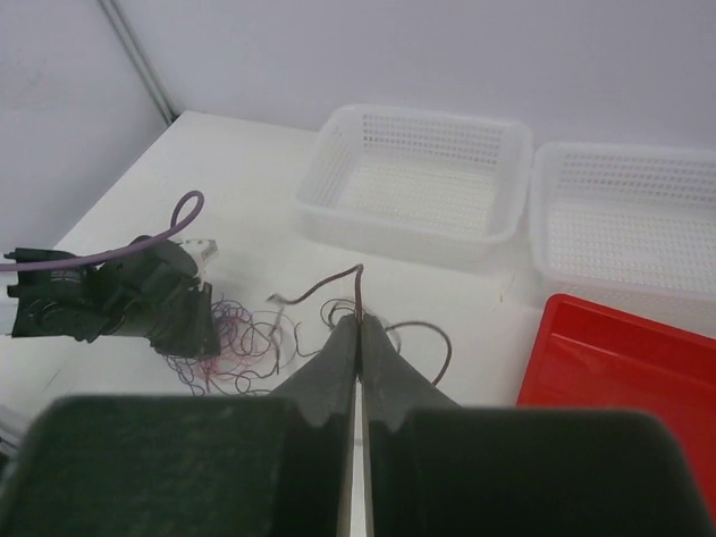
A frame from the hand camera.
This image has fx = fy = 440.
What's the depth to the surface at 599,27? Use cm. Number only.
58.9
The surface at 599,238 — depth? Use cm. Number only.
70.5
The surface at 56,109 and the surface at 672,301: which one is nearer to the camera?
surface at 672,301
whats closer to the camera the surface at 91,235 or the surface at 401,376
surface at 401,376
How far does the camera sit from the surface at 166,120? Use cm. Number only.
110.5
